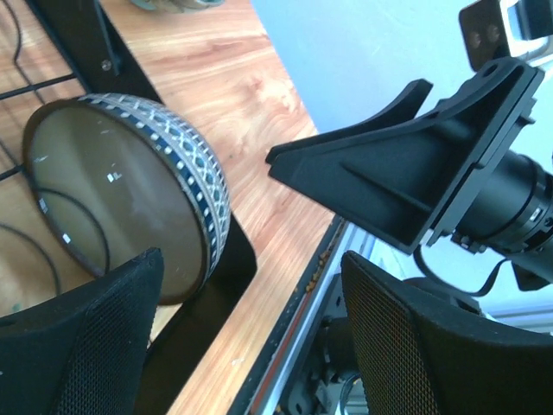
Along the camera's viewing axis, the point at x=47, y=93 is 23.1 cm out.
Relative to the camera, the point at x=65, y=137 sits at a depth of 17.1 cm.
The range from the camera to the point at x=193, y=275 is 17.3 cm.
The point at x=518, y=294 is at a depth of 62.5 cm.
